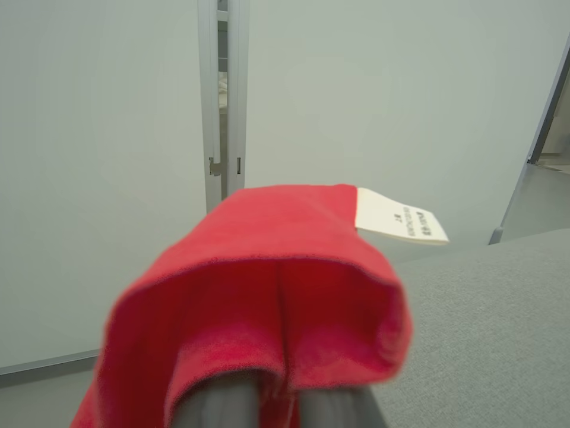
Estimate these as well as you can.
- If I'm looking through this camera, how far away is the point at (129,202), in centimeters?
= 57.1
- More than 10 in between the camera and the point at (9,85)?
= yes
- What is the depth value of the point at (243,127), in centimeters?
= 60.8
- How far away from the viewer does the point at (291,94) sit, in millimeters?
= 613
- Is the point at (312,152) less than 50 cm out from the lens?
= no
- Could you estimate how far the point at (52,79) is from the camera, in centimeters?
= 45.6
